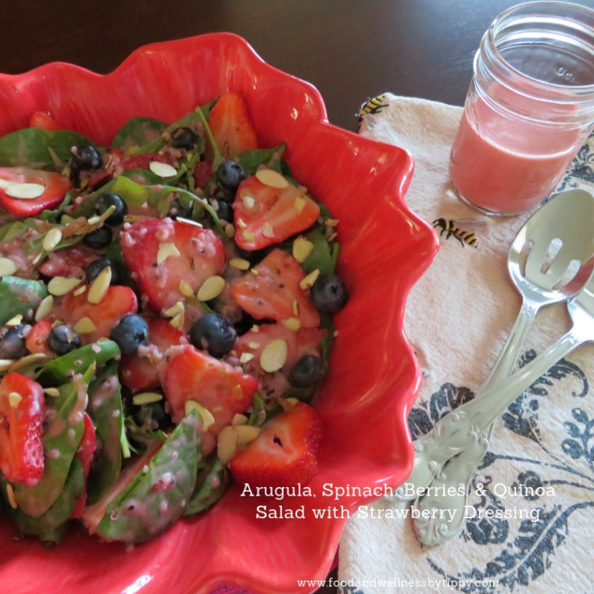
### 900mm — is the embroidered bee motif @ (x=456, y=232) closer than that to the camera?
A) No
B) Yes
B) Yes

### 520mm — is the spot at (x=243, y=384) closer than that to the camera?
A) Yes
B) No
A) Yes

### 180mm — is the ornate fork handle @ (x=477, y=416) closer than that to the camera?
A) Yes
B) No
B) No

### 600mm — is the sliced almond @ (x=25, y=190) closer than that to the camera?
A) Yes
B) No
A) Yes

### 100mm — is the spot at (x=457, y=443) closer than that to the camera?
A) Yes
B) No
B) No

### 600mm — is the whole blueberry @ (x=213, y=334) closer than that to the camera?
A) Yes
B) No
A) Yes

